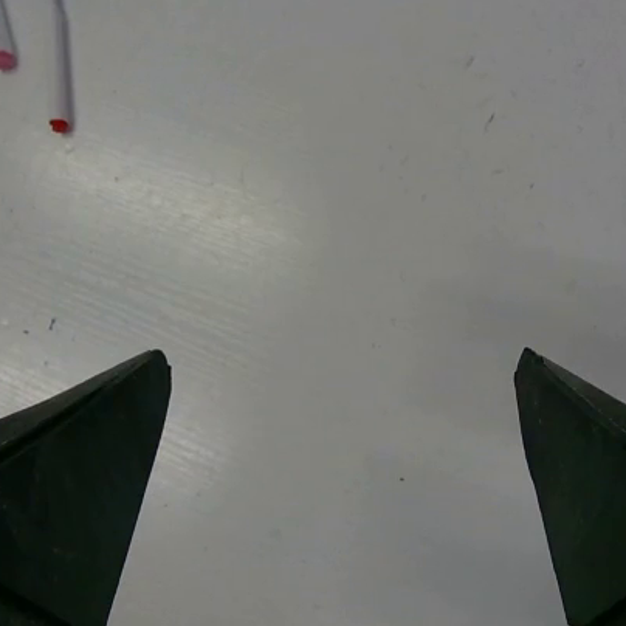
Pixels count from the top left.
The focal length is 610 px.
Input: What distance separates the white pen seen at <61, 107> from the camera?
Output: ~13.8 inches
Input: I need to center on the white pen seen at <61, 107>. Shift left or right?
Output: left
